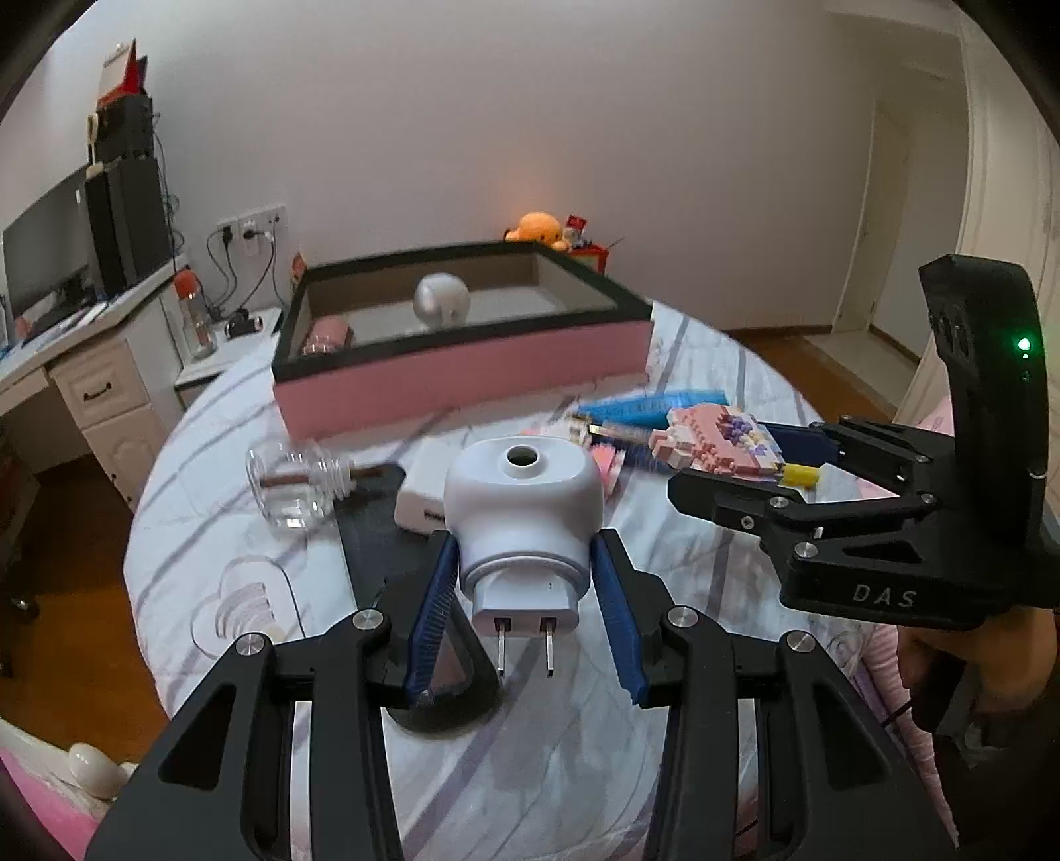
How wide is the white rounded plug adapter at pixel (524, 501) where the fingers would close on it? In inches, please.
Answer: 1.5 in
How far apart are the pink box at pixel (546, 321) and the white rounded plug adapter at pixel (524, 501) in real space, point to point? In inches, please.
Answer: 7.5 in
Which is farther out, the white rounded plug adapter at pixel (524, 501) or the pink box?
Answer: the pink box
